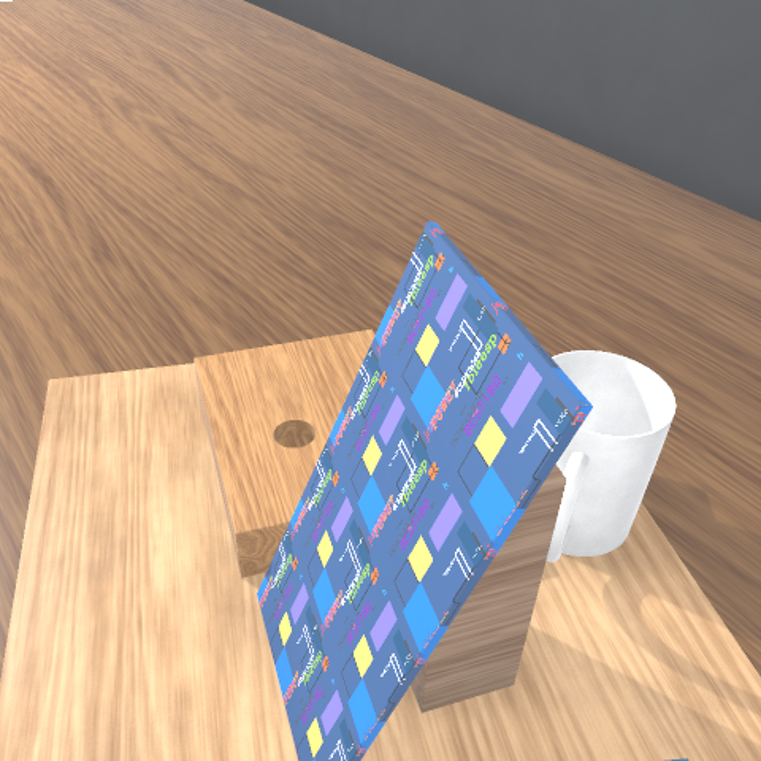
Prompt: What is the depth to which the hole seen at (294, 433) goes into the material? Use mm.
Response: 13

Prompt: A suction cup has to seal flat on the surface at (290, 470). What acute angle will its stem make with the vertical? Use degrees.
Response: 0

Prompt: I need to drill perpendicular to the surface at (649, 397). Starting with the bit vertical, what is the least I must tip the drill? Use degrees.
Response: 89

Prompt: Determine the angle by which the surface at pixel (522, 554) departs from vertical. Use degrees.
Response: 0

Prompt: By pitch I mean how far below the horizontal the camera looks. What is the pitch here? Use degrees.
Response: 38

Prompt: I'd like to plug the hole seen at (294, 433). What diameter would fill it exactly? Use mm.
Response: 26

